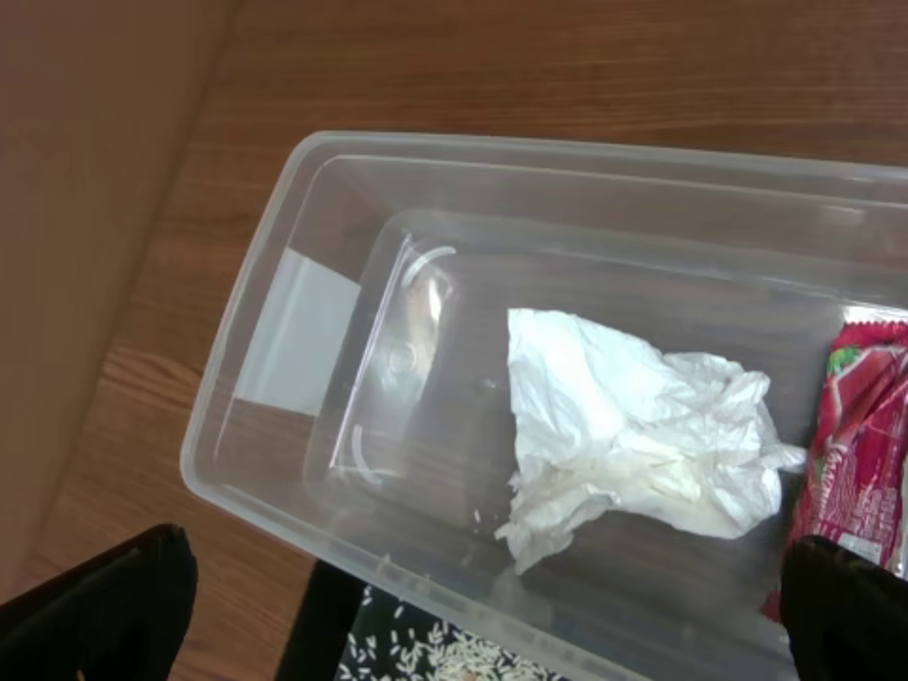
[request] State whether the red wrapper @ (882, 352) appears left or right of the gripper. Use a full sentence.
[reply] Relative to the end effector, the red wrapper @ (882, 352) falls on the right.
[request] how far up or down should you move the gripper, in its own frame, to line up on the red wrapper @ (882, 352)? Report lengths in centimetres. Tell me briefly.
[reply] Move 4.4 cm down.
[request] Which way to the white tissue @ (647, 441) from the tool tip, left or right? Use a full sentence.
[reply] To reach the white tissue @ (647, 441), the hand has to go right.
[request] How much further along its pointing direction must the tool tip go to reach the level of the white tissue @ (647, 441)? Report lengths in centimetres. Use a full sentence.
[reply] The remaining forward travel before the fingers are even with the white tissue @ (647, 441) is 15.2 cm.
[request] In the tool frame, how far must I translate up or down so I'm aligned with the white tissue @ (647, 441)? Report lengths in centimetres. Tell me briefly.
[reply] It's 8.5 cm down.
